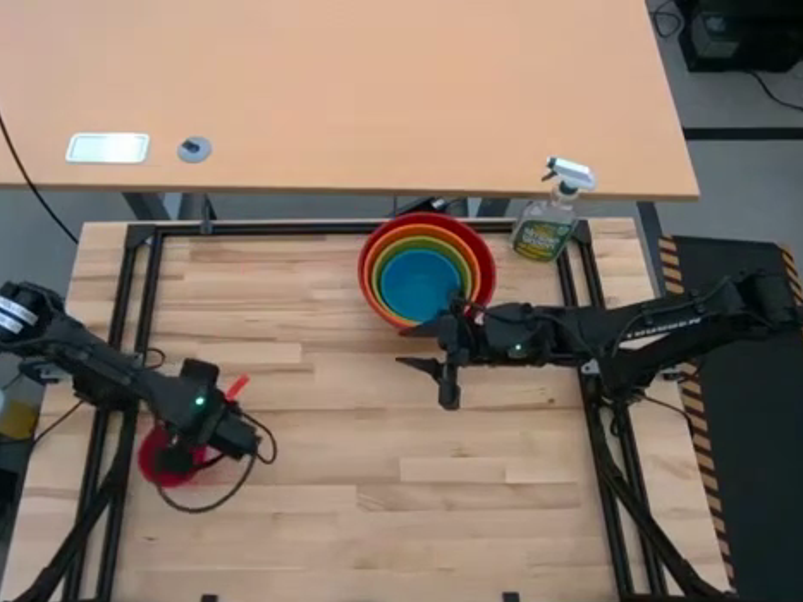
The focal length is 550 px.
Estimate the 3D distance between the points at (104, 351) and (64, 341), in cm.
4.6
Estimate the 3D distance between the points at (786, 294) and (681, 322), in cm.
14.4
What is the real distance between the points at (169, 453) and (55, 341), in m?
0.295
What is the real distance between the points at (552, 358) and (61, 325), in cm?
61.8
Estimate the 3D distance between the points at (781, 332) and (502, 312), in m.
0.349
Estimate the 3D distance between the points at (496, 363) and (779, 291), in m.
0.365
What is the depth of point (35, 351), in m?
0.670
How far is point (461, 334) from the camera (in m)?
0.740
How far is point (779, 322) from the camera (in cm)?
68.6
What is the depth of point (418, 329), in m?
0.833
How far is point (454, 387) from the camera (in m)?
0.768
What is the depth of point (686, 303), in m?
0.690
